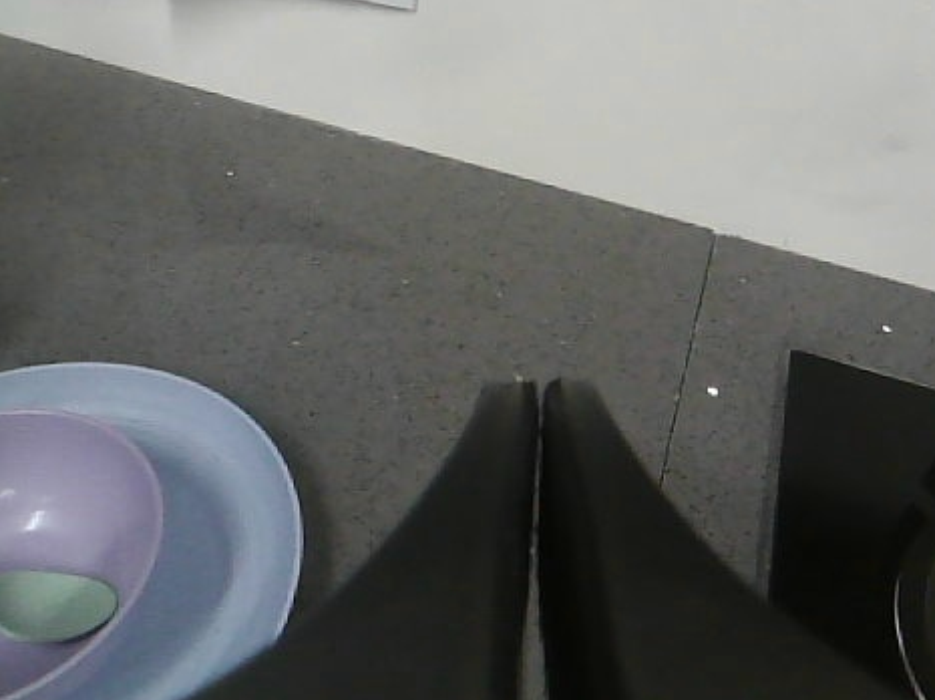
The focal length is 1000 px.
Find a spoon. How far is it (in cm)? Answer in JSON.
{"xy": [33, 608], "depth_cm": 39.9}
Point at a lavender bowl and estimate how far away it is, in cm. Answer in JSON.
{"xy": [11, 489], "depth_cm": 43.5}
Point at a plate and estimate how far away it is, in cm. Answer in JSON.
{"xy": [216, 600], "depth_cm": 42.7}
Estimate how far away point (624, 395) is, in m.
0.560
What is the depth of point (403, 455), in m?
0.508
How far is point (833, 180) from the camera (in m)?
0.643
